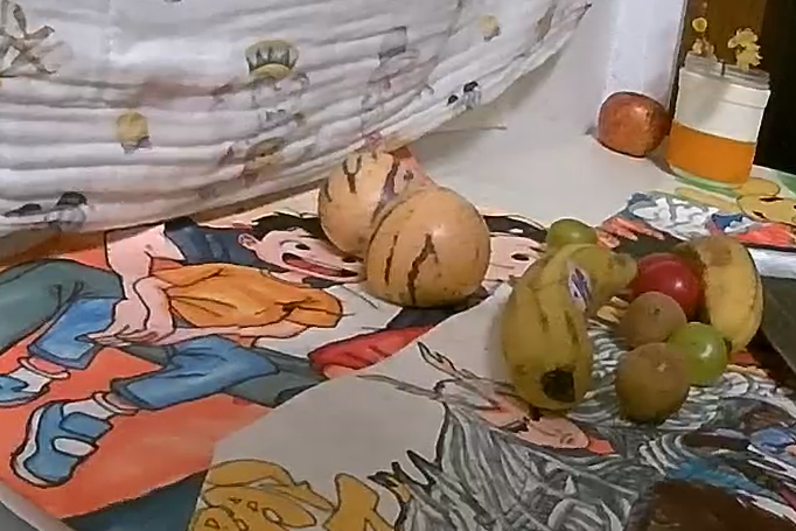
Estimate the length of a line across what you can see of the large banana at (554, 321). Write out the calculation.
Actual size: about 3.2 cm
Edges: (506, 302), (587, 334)
Size in the image = sqrt((587 - 506)^2 + (334 - 302)^2) = 87 px
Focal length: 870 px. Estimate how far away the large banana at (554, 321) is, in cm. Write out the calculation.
Depth = focal length * actual size / size in the image = 870 * 3.2 / 87 = 32.0 cm
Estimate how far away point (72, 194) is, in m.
0.31
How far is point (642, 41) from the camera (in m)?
0.81
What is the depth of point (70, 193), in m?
0.31
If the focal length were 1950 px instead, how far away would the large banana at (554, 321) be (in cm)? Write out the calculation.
Depth = focal length * actual size / size in the image = 1950 * 3.2 / 87 = 71.7 cm
